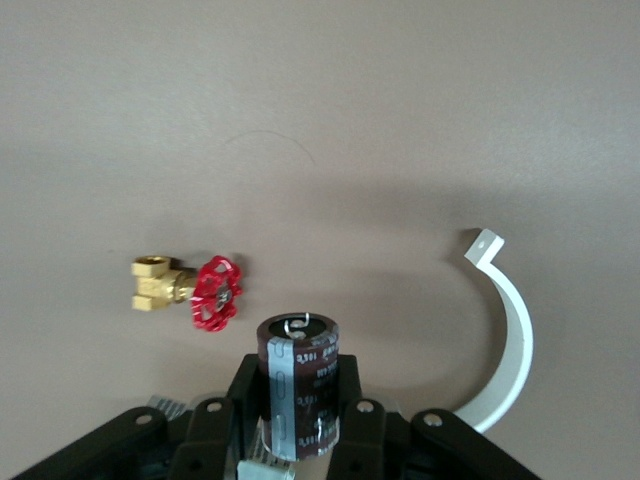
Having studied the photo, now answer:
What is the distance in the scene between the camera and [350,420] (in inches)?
4.39

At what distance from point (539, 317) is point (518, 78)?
0.177m

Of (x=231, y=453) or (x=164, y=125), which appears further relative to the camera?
(x=164, y=125)

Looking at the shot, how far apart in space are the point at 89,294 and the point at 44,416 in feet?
0.380

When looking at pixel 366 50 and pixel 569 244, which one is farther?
pixel 569 244

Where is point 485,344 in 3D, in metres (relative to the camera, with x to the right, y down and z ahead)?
(0.128, 0.079, 0.303)

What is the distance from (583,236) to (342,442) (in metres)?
0.274

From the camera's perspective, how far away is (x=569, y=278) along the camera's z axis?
0.959 feet

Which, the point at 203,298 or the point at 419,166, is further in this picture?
the point at 419,166

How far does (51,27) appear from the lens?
252 mm

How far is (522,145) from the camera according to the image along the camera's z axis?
0.271m

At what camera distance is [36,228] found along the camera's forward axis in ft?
0.916

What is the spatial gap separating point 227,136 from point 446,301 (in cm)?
20.1

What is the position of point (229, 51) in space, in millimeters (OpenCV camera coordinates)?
(-62, -128, 256)

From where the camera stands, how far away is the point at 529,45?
0.257m

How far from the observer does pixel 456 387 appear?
0.311 m

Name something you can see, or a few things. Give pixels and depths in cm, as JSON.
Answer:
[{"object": "capacitor", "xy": [300, 385], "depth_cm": 12.8}, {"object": "red handwheel", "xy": [209, 288], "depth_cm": 24.8}]

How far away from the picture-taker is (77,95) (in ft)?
0.855
